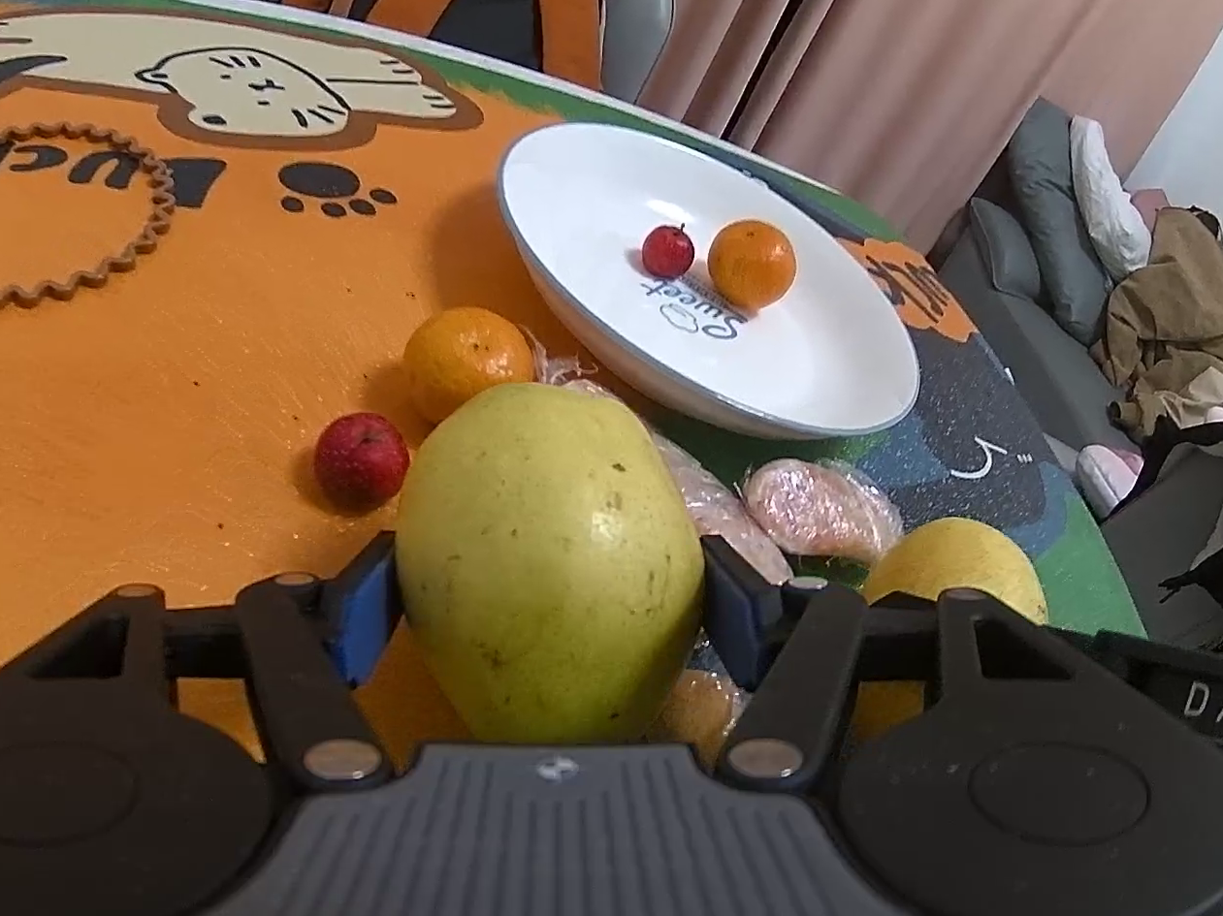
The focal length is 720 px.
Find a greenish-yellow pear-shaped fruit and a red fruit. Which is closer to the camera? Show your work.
Greenish-yellow pear-shaped fruit: pixel (548, 554), depth ≈ 11.5 cm
Red fruit: pixel (359, 455), depth ≈ 18.5 cm
Compare the depths: 11.5 < 18.5
Closer to the camera: greenish-yellow pear-shaped fruit
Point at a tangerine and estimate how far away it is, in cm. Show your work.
Pixel: (462, 354)
Opposite edges: (408, 380), (521, 330)
Size in pixels = √((521 − 408)² + (380 − 330)²) = 124 px
Real size ≈ 3.8 cm
Distance = focal length × real size / size in pixels = 720 × 3.8 / 124 = 22.1 cm
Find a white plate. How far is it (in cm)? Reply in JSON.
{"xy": [822, 363], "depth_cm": 32.7}
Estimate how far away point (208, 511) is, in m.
0.175
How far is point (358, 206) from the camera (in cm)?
29.8
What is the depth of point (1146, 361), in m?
1.522
